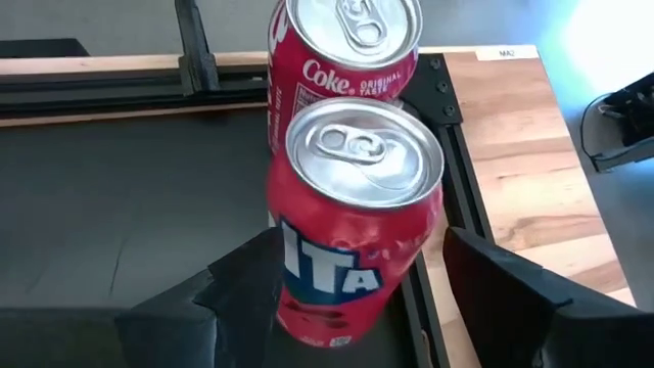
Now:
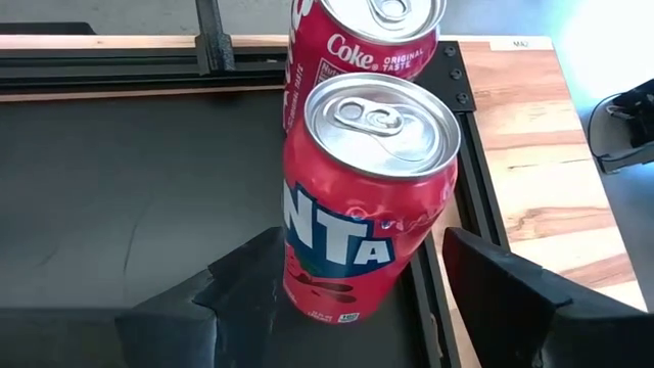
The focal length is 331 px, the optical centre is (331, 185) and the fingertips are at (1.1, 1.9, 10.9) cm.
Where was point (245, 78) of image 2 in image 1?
[229, 97]
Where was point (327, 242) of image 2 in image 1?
[313, 273]
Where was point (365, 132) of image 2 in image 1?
[348, 160]
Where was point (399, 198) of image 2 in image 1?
[383, 229]
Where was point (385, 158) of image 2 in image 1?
[369, 188]
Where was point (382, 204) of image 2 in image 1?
[367, 236]
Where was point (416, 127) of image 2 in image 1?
[399, 152]
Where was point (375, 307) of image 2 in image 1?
[366, 329]
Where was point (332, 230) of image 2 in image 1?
[318, 261]
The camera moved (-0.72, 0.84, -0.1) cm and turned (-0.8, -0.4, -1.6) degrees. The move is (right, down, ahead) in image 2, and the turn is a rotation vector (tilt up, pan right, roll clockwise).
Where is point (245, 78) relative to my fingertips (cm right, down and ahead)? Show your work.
In image 1: (229, 97)
Lens distortion: small
Corrected for the turn = (229, 97) rotated by (0.8, 0.4, 1.6) degrees = (234, 89)
Parallax in x = 234 − 245 = -11 px
Pixels from centre = 234 − 331 = -97 px
Depth = (focal length × move right − pixels from centre × move ahead) / parallax = (331 × (-0.72) − (-97) × (-0.1)) / (-11) = (-238.32 − 9.7) / (-11) = -248.02 / (-11) = 22.5 cm
Right of the camera = (x − centre x) × depth / focal length = (245 − 331) × 22.5 / 331 = -5.8 cm
Down from the camera = (y − centre y) × depth / focal length = (78 − 185) × 22.5 / 331 = -7.3 cm
From the fingertips = (right, down, depth) − fingertips = (-5.8, -7.3, 22.5) − (1.1, 1.9, 10.9) = (-6.9, -9.2, 11.6) cm
Between the fingers? no
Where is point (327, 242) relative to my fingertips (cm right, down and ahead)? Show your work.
In image 1: (313, 273)
Lens distortion: small
Corrected for the turn = (313, 273) rotated by (0.8, 0.4, 1.6) degrees = (313, 268)
Parallax in y = 268 − 242 = 26 px
Pixels from centre = 268 − 185 = 83 px
Depth = (focal length × move down − pixels from centre × move ahead) / parallax = (331 × 0.84 − 83 × (-0.1)) / 26 = (278.04 − (-8.3)) / 26 = 286.34 / 26 = 11.0 cm
Right of the camera = (x − centre x) × depth / focal length = (327 − 331) × 11.0 / 331 = -0.1 cm
Down from the camera = (y − centre y) × depth / focal length = (242 − 185) × 11.0 / 331 = 1.9 cm
From the fingertips = (right, down, depth) − fingertips = (-0.1, 1.9, 11.0) − (1.1, 1.9, 10.9) = (-1.2, 0.0, 0.1) cm
Between the fingers? yes
